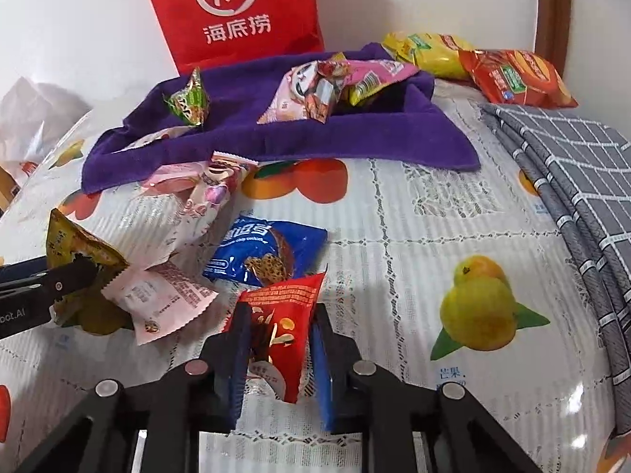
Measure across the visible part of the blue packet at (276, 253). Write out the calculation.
Actual span ≈ 6.0 cm
Edge pixels: (219, 246), (314, 259)
Span in pixels = √((314 − 219)² + (259 − 246)²) = 96 px
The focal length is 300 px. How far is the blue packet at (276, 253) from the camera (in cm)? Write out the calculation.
Depth = focal length × actual span ÷ span in pixels = 300 × 6.0 ÷ 96 = 18.8 cm
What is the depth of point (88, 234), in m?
0.173
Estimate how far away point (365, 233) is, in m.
0.190
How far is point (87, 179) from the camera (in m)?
0.270
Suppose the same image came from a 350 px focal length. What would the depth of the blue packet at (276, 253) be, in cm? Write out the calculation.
Depth = focal length × actual span ÷ span in pixels = 350 × 6.0 ÷ 96 = 21.9 cm
